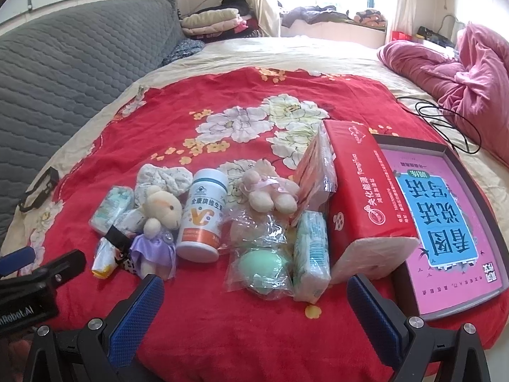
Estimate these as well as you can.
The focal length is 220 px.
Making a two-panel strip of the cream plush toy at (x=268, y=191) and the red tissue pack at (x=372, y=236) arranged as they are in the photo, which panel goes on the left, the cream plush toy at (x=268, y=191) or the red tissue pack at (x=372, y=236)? The cream plush toy
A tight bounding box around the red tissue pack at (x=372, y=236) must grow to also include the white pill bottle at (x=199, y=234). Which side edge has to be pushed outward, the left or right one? Left
